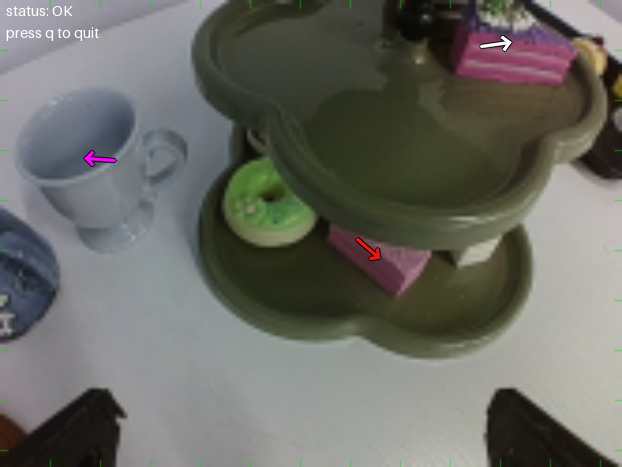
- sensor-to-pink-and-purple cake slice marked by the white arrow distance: 211 mm
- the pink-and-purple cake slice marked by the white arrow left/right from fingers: right: 112 mm
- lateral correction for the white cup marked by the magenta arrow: left
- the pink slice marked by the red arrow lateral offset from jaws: right: 48 mm
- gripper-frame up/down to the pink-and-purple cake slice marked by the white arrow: up: 73 mm
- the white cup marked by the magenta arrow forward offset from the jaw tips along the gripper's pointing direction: 215 mm
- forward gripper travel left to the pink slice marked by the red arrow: 173 mm
